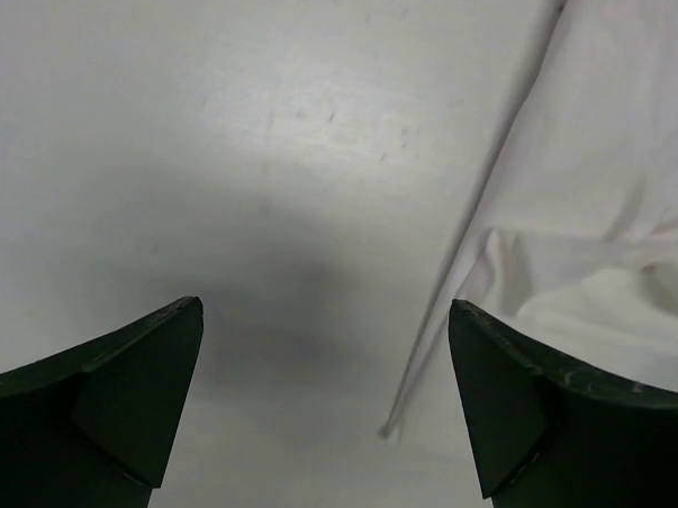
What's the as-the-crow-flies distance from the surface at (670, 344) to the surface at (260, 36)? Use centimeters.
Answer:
Looks like 31.4 centimeters.
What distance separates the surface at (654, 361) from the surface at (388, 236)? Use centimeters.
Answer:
I'd say 19.9 centimeters.
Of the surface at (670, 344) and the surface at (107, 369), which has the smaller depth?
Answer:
Should be the surface at (107, 369).
